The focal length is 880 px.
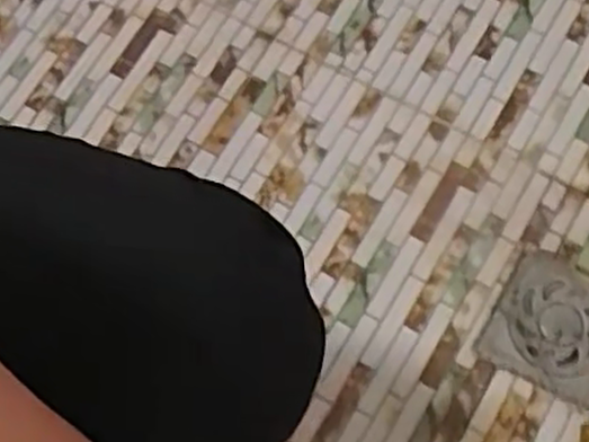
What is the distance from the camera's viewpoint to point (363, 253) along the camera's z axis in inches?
28.34

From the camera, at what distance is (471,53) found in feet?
2.591

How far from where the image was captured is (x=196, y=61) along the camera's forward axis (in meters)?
0.783

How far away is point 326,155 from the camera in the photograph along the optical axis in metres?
0.754

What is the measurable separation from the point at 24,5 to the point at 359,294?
412 millimetres

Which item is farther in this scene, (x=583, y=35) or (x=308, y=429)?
(x=583, y=35)

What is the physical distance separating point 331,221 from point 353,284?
2.23 inches

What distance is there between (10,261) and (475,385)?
16.25 inches

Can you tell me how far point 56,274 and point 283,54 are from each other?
451 mm

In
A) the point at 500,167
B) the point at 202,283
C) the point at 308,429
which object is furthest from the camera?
the point at 500,167

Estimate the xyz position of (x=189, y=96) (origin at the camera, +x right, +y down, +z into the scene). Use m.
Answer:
(-0.092, -0.108, 0.773)

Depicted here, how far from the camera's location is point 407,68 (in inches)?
30.90

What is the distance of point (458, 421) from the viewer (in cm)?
67.3

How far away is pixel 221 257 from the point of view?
385 millimetres

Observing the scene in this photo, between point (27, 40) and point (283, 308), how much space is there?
51.9 cm

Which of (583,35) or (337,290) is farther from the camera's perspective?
(583,35)

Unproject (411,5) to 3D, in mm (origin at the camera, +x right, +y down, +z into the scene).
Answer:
(104, -192, 802)

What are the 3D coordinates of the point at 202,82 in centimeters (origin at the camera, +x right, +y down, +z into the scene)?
(-8.1, -12.0, 77.6)

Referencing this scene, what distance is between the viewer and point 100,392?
0.396 m

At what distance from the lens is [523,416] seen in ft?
2.205

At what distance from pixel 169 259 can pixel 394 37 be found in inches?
18.33

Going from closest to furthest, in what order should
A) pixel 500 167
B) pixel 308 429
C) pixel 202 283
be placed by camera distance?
1. pixel 202 283
2. pixel 308 429
3. pixel 500 167

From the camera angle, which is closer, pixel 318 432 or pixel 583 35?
pixel 318 432
